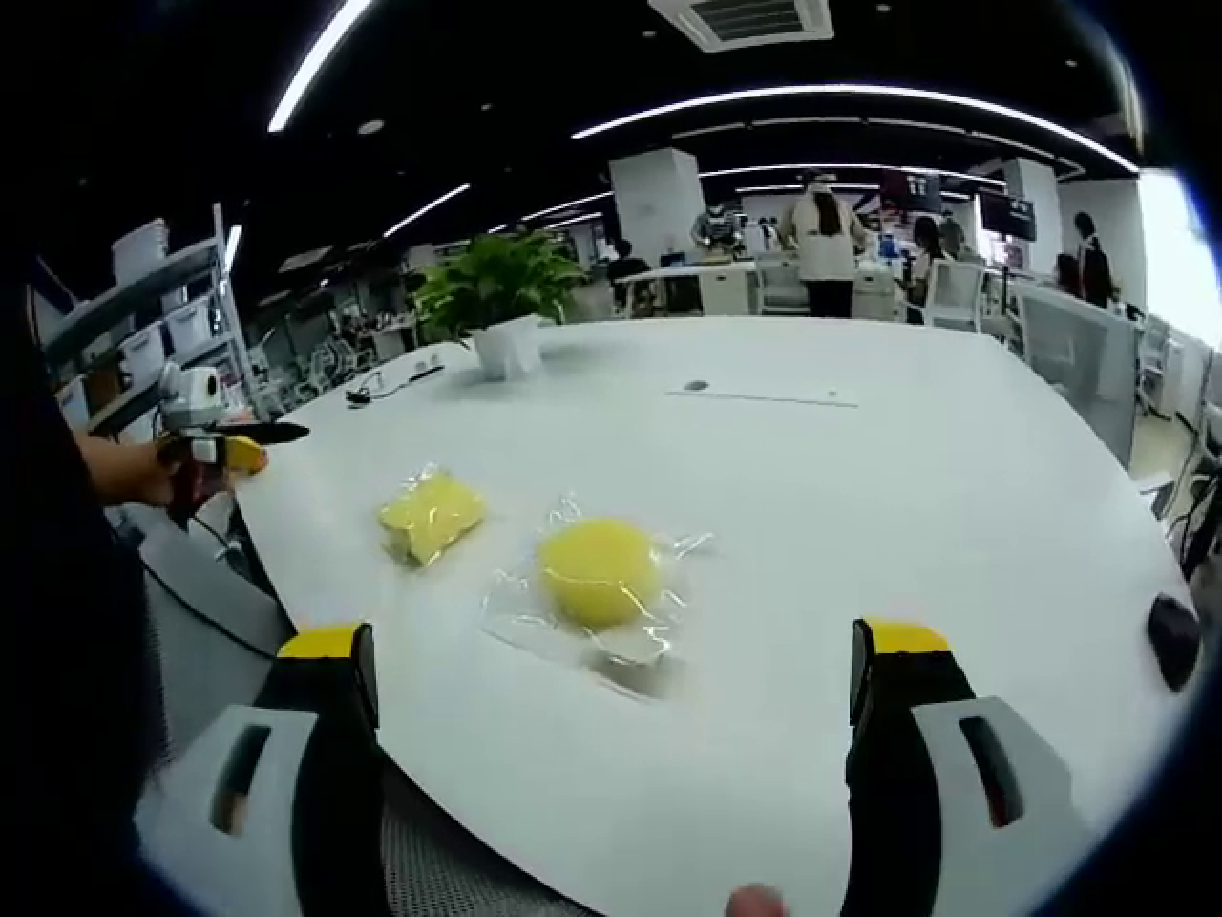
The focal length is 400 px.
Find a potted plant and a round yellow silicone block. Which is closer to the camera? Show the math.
Potted plant: pixel (489, 295), depth ≈ 73.0 cm
Round yellow silicone block: pixel (600, 572), depth ≈ 25.1 cm
Compare the depths: 25.1 < 73.0
Answer: round yellow silicone block
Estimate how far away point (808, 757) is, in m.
0.14
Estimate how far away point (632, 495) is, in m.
0.39
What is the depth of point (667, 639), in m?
0.24
